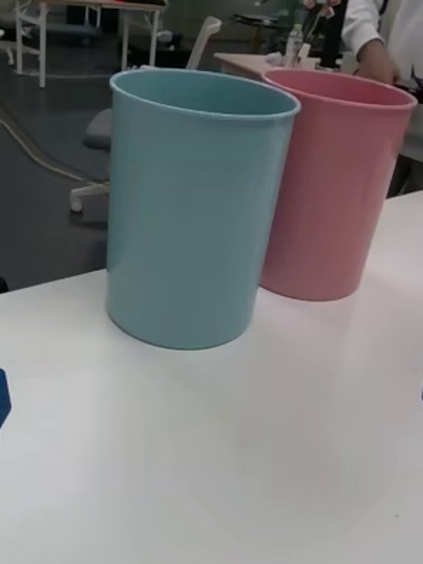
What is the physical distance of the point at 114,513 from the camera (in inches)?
13.36

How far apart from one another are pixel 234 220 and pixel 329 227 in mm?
146

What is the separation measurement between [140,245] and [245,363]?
0.435 ft

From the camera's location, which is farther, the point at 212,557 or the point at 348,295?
the point at 348,295

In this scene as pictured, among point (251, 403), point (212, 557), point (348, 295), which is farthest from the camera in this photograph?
point (348, 295)

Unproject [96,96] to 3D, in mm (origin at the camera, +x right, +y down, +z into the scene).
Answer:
(-864, -1389, 4074)

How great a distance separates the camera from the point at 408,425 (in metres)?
0.44

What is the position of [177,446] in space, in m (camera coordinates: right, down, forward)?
(-0.023, 0.109, 0.386)

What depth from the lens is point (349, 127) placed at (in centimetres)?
45.8

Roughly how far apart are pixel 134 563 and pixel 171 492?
0.160 feet

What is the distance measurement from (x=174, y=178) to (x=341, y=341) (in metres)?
0.23

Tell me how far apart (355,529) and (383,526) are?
0.02m

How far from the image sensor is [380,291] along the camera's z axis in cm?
60.8

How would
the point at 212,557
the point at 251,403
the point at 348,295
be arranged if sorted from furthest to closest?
the point at 348,295, the point at 251,403, the point at 212,557

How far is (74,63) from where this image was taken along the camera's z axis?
4.53 meters

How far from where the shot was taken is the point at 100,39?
15.500ft

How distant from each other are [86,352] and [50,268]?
163.3cm

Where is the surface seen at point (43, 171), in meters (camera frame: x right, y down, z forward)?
(-0.827, -0.545, 2.725)

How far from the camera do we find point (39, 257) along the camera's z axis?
6.735ft

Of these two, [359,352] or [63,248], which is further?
[63,248]

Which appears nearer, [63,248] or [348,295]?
[348,295]

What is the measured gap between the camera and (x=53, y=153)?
290.6 cm

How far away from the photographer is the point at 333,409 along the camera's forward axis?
0.44 metres
